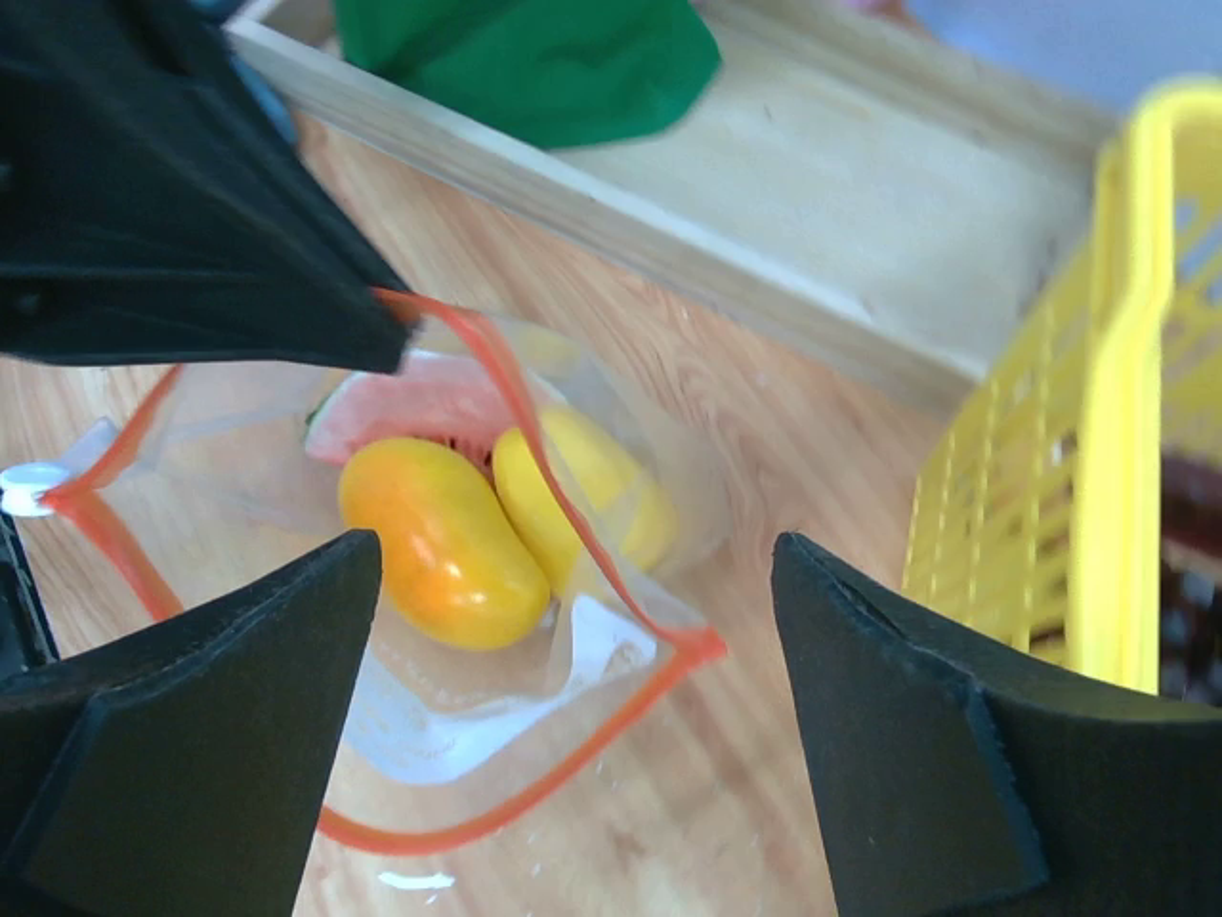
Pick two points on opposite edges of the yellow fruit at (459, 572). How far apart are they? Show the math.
Actual size ≈ 10.9 cm
Edge pixels: (379, 442), (504, 646)
Size in pixels = √((504 − 379)² + (646 − 442)²) = 239 px
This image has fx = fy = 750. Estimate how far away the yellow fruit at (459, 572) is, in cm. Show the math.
Depth = focal length × actual size ÷ size in pixels = 750 × 10.9 ÷ 239 = 34.2 cm
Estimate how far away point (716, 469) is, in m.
0.431
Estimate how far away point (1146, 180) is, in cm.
21.3
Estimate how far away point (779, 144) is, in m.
0.518
